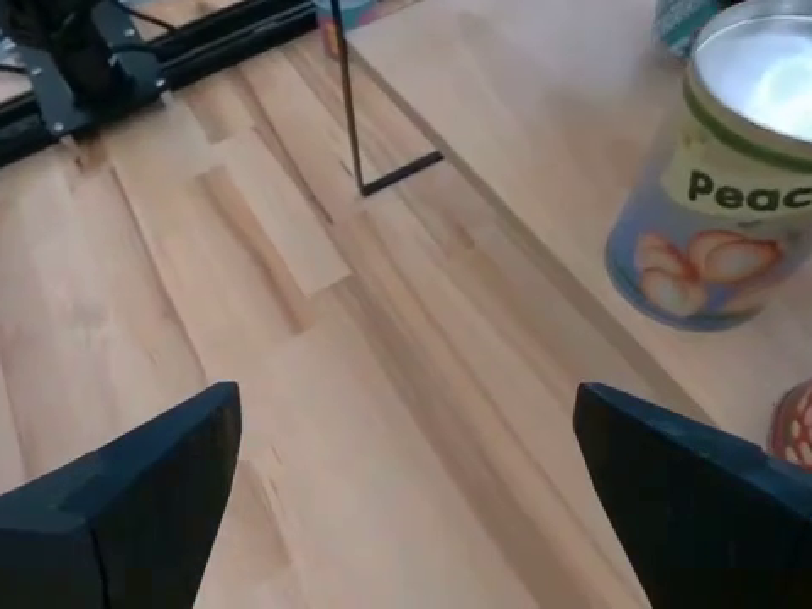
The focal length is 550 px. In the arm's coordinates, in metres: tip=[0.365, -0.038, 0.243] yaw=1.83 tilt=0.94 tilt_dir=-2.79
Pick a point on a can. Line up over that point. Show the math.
Can: at (780, 149)
Spot straight below the gripper: (439, 574)
Gap right in the picture ≈ 0.102 m
Gap up in the picture ≈ 0.073 m
Picture right, in the arm's axes = (cos(yaw), sin(yaw)) = (cos(1.83), sin(1.83)) = (-0.256, 0.967)
Picture up, in the arm's axes = (-sin(yaw), cos(yaw)) = (-0.967, -0.256)
Move = gap right × picture right + gap up × picture up = 0.102 × (-0.256, 0.967) + 0.073 × (-0.967, -0.256) = (-0.097, 0.080) m
Goal = tip + move = (0.365, -0.038) + (-0.097, 0.080) = (0.268, 0.042) m
Length of the move = √((-0.097)² + 0.080²) = 0.126 m
Lined up to begin with (within 0.02 m)? 0.126 ≥ 0.02, so no
